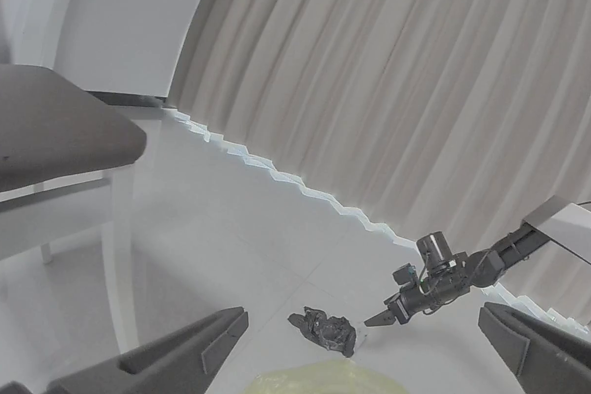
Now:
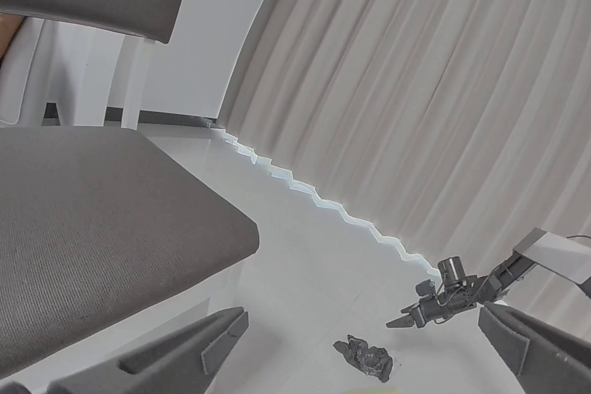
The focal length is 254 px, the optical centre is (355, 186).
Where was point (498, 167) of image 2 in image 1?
[460, 128]
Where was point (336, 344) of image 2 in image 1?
[291, 317]
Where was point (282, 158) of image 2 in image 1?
[235, 134]
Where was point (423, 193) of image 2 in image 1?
[384, 159]
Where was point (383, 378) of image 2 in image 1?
[347, 353]
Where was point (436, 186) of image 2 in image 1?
[397, 151]
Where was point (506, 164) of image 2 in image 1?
[469, 124]
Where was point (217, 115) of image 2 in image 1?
[167, 93]
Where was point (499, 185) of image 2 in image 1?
[462, 147]
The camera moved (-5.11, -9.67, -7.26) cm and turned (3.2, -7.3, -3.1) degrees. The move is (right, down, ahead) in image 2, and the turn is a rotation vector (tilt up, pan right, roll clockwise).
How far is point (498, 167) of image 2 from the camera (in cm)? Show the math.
In image 1: (460, 128)
Lens distortion: too large to triangulate
Depth ≈ 123.2 cm
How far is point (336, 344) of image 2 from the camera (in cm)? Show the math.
In image 1: (291, 317)
Lens distortion: too large to triangulate
Depth ≈ 67.5 cm
